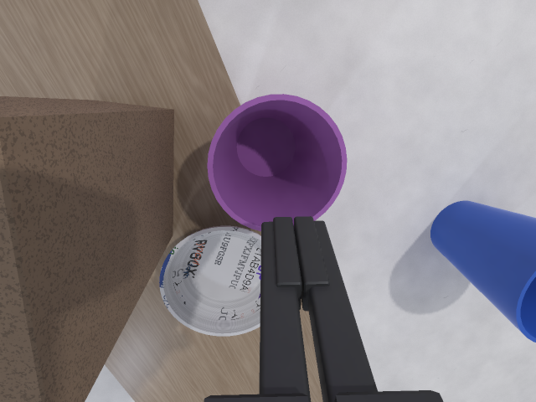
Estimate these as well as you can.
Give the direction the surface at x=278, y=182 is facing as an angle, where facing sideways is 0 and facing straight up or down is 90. 8°.
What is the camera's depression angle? 71°.
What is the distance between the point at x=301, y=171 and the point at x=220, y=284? 5.5 inches.
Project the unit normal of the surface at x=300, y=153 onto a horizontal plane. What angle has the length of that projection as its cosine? 8°.
